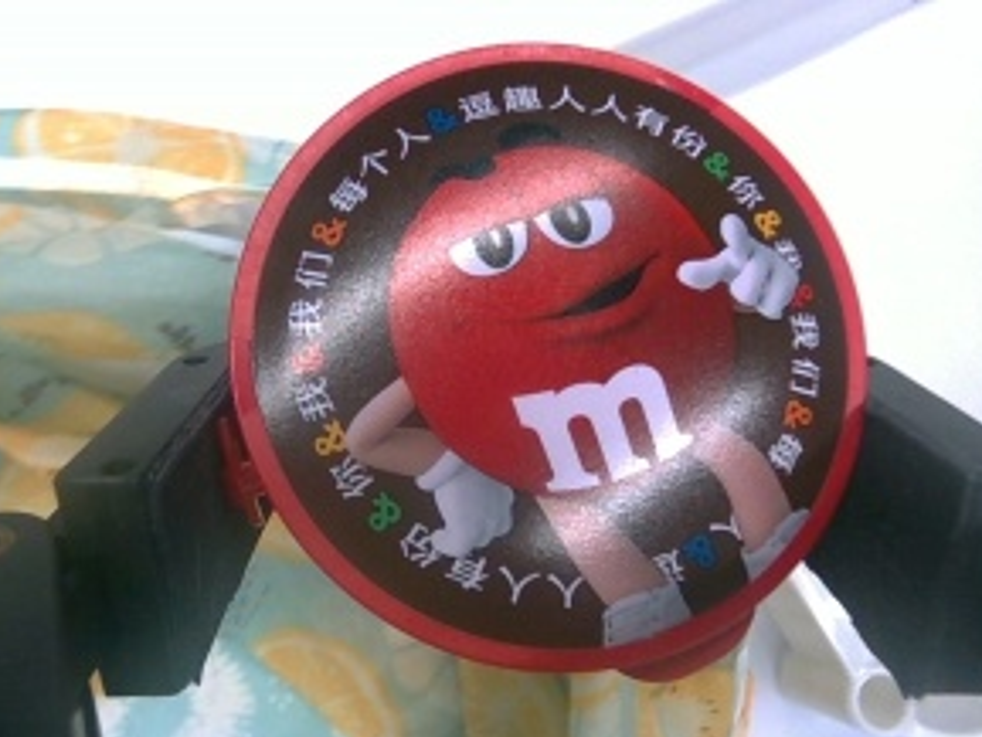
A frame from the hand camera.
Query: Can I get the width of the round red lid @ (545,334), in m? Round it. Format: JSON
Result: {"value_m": 0.06}
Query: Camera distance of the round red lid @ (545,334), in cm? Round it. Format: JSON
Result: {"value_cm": 7}
